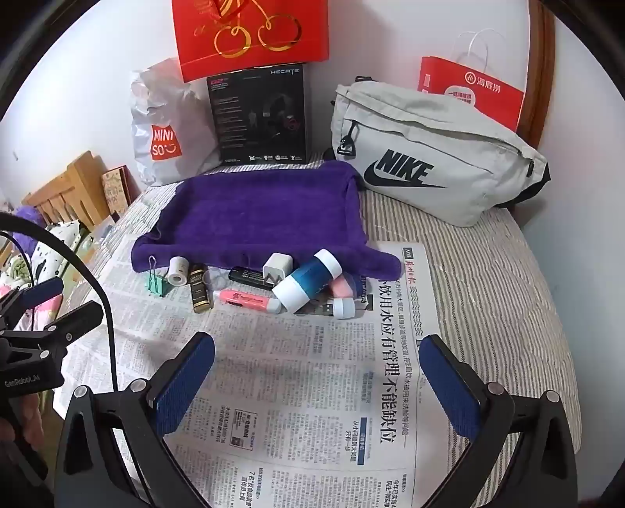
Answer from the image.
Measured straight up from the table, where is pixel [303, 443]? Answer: Approx. 0 mm
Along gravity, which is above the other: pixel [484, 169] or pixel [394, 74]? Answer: Pixel [394, 74]
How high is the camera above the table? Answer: Approx. 241 mm
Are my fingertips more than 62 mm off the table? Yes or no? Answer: Yes
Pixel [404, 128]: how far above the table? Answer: Approx. 134 mm
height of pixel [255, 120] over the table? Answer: Approx. 114 mm
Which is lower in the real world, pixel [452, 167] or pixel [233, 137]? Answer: Pixel [233, 137]
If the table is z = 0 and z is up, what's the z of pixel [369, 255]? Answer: Approx. 36 mm
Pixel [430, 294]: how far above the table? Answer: Approx. 0 mm
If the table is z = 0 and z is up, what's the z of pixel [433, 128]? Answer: Approx. 148 mm
